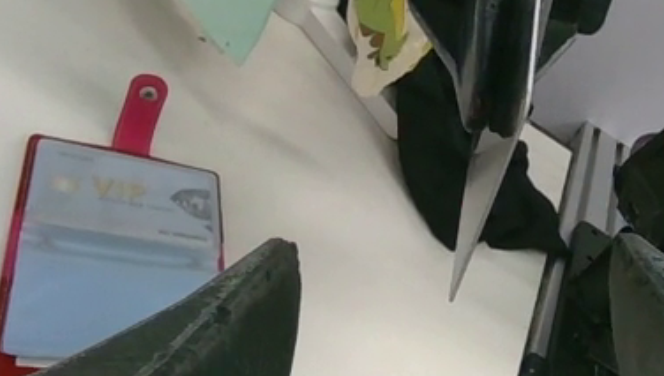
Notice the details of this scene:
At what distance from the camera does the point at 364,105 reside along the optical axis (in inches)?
24.33

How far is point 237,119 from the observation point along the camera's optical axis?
53.5cm

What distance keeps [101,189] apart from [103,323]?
0.082 meters

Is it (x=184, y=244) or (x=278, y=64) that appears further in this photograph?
(x=278, y=64)

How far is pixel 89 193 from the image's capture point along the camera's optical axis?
1.368 ft

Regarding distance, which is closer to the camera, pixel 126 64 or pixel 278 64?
pixel 126 64

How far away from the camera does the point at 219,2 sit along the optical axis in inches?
18.67

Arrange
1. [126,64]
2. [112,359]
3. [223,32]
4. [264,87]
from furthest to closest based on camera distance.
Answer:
[264,87], [126,64], [223,32], [112,359]

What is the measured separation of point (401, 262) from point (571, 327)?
12.5cm

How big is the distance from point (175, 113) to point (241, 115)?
1.84 inches

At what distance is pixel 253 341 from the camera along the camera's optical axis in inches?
4.58

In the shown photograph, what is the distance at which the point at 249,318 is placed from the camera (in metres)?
0.115

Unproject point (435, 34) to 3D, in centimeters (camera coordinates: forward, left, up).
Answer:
(20.9, -2.9, 4.3)

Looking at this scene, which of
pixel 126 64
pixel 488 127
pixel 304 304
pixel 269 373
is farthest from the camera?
pixel 126 64

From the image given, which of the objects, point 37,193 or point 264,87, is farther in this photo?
point 264,87

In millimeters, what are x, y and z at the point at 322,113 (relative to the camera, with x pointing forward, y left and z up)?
(584, 6, 56)

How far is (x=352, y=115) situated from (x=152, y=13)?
16.4 cm

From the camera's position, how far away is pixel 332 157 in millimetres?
549

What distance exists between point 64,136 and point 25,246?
0.296 feet

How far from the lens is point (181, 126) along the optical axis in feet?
1.657

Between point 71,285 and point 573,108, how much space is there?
22.83 inches

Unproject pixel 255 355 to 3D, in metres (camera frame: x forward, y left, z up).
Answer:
(0.118, 0.011, -0.025)

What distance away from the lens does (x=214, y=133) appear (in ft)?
1.689
